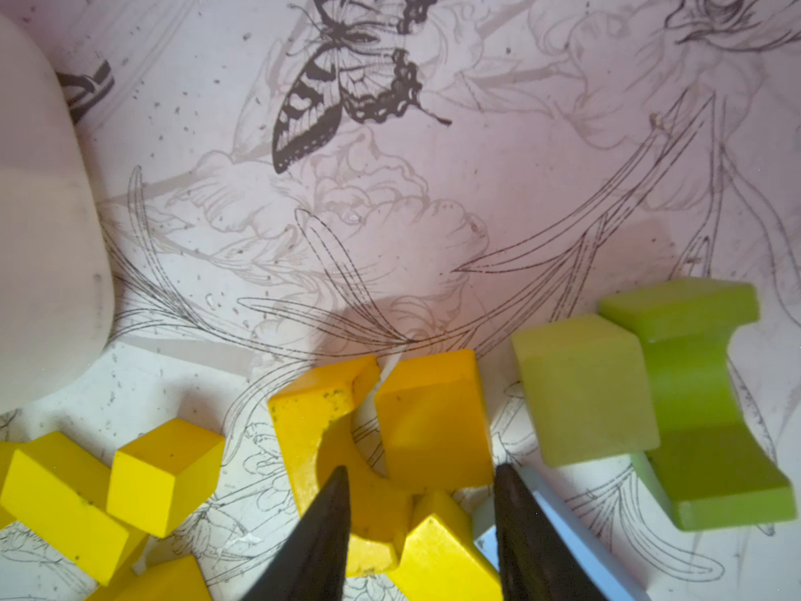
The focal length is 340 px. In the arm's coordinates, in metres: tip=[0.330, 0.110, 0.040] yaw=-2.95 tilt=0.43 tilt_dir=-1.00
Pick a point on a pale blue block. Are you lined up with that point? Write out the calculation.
Pale blue block: at (599, 564)
Where the gripper would land: (425, 480)
Offset right in the image: about 0.054 m
Offset up in the image: about -0.030 m
Image right, in the arm's axes = (cos(yaw), sin(yaw)) = (cos(-2.95), sin(-2.95)) = (-0.982, -0.190)
Image up, in the arm's axes = (-sin(yaw), cos(yaw)) = (0.190, -0.982)
Move = offset right * image right + offset up * image up = 0.054 * (-0.982, -0.190) + (-0.030) * (0.190, -0.982) = (-0.059, 0.019) m
New position = tip + move = (0.330, 0.110) + (-0.059, 0.019) = (0.271, 0.129) m
Length of the move = sqrt((-0.059)^2 + 0.019^2) = 0.062 m
Lined up (within 0.02 m)? 0.062 >= 0.02, so no
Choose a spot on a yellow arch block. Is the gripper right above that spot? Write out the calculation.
Yellow arch block: at (314, 404)
Where the gripper would land: (425, 480)
Offset right in the image: about -0.034 m
Offset up in the image: about 0.018 m
Image right, in the arm's axes = (cos(yaw), sin(yaw)) = (cos(-2.95), sin(-2.95)) = (-0.982, -0.190)
Image up, in the arm's axes = (-sin(yaw), cos(yaw)) = (0.190, -0.982)
Move = offset right * image right + offset up * image up = -0.034 * (-0.982, -0.190) + 0.018 * (0.190, -0.982) = (0.037, -0.011) m
New position = tip + move = (0.330, 0.110) + (0.037, -0.011) = (0.367, 0.099) m
Length of the move = sqrt(0.037^2 + (-0.011)^2) = 0.039 m
Lined up (within 0.02 m)? 0.039 >= 0.02, so no
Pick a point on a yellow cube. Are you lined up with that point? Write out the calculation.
Yellow cube: at (431, 410)
Where the gripper would land: (425, 480)
Offset right in the image: about 0.002 m
Offset up in the image: about 0.020 m
Image right, in the arm's axes = (cos(yaw), sin(yaw)) = (cos(-2.95), sin(-2.95)) = (-0.982, -0.190)
Image up, in the arm's axes = (-sin(yaw), cos(yaw)) = (0.190, -0.982)
Move = offset right * image right + offset up * image up = 0.002 * (-0.982, -0.190) + 0.020 * (0.190, -0.982) = (0.002, -0.020) m
New position = tip + move = (0.330, 0.110) + (0.002, -0.020) = (0.332, 0.090) m
Length of the move = sqrt(0.002^2 + (-0.020)^2) = 0.02010 m
Lined up (within 0.02 m)? 0.02010 >= 0.02, so no
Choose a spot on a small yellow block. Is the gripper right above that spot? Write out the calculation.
Small yellow block: at (166, 467)
Where the gripper would land: (425, 480)
Offset right in the image: about -0.094 m
Offset up in the image: about -0.010 m (measured parallel to the ground, though from here the point appears above the landing spot)
Image right, in the arm's axes = (cos(yaw), sin(yaw)) = (cos(-2.95), sin(-2.95)) = (-0.982, -0.190)
Image up, in the arm's axes = (-sin(yaw), cos(yaw)) = (0.190, -0.982)
Move = offset right * image right + offset up * image up = -0.094 * (-0.982, -0.190) + (-0.010) * (0.190, -0.982) = (0.090, 0.028) m
New position = tip + move = (0.330, 0.110) + (0.090, 0.028) = (0.420, 0.138) m
Length of the move = sqrt(0.090^2 + 0.028^2) = 0.094 m
Lined up (within 0.02 m)? 0.094 >= 0.02, so no
